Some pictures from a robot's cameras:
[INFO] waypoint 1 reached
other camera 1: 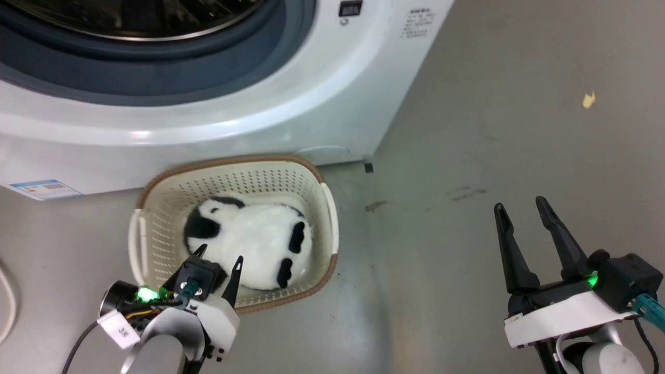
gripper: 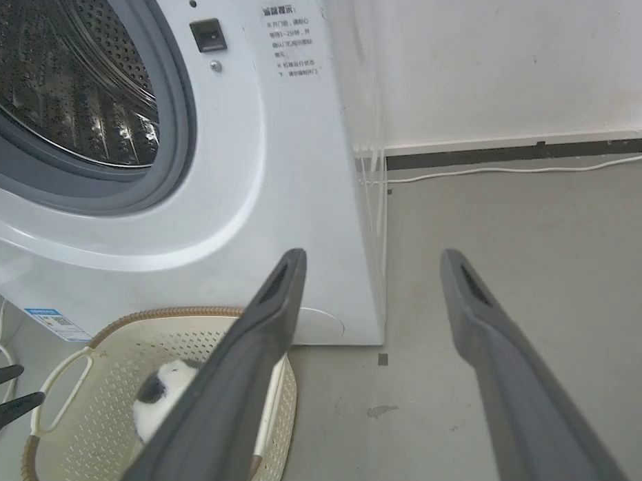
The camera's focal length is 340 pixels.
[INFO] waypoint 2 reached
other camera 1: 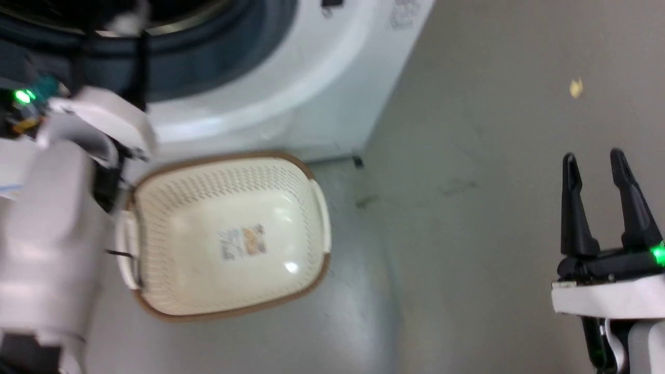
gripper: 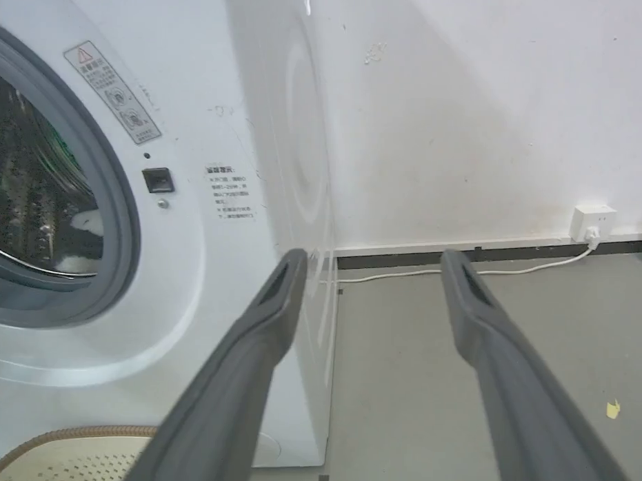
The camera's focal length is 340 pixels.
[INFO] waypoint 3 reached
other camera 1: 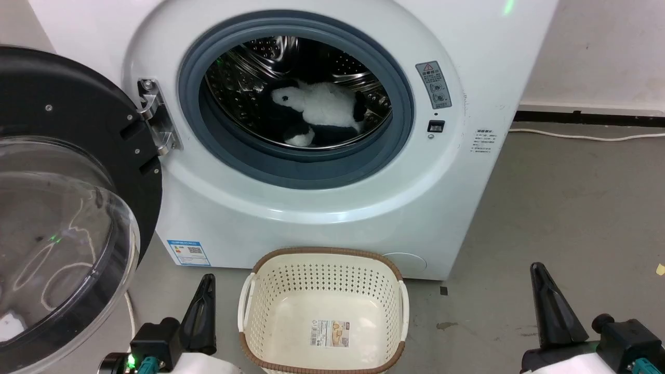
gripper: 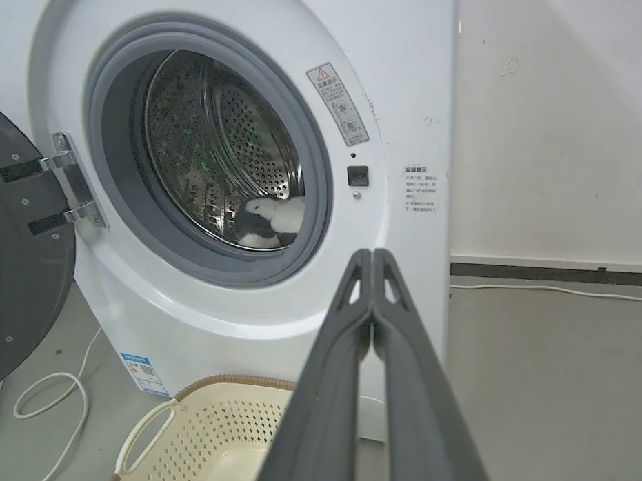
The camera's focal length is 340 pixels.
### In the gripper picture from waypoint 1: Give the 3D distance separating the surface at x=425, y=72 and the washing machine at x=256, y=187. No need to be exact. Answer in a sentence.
The actual distance between the surface at x=425, y=72 and the washing machine at x=256, y=187 is close to 56 cm.

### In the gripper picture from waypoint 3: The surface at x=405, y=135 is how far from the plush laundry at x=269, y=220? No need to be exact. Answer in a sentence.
A string stretched from the plush laundry at x=269, y=220 to the surface at x=405, y=135 would measure 28 cm.

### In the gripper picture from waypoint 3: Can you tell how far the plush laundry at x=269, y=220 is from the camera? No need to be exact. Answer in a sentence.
The camera is separated from the plush laundry at x=269, y=220 by 55 cm.

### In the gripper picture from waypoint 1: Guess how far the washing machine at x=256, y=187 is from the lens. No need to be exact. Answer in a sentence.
Measured from the camera, the washing machine at x=256, y=187 is 36 cm away.

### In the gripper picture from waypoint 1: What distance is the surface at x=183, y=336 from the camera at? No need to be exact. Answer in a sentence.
The distance from the camera to the surface at x=183, y=336 is 52 cm.

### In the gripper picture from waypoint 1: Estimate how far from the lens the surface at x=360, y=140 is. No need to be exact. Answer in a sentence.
Along the camera's viewing axis, the surface at x=360, y=140 is 38 cm out.

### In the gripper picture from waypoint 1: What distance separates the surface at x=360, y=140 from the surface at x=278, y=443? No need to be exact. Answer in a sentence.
Between the surface at x=360, y=140 and the surface at x=278, y=443, the distance is 39 cm.

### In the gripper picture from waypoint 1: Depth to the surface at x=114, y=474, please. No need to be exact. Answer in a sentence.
The image puts the surface at x=114, y=474 at a depth of 48 cm.

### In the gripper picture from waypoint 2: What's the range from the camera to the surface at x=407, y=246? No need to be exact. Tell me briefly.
The depth at the surface at x=407, y=246 is 88 cm.

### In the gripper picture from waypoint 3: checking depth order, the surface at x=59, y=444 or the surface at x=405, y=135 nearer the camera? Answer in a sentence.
The nearer to the camera, of the surface at x=59, y=444 and the surface at x=405, y=135, is the surface at x=405, y=135.

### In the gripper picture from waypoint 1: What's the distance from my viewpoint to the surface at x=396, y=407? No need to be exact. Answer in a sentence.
Judging by eye, the surface at x=396, y=407 is 49 cm from the camera.

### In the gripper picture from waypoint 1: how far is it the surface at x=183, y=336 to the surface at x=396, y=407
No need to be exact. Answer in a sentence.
The distance separating the surface at x=183, y=336 and the surface at x=396, y=407 is roughly 34 cm.

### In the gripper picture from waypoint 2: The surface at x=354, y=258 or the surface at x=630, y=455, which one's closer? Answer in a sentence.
Of the surface at x=630, y=455 and the surface at x=354, y=258, the shallower in depth is the surface at x=630, y=455.

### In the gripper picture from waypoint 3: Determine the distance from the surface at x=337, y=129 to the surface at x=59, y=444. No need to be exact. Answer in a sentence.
Taking depth into account, the surface at x=337, y=129 and the surface at x=59, y=444 are 81 cm apart.

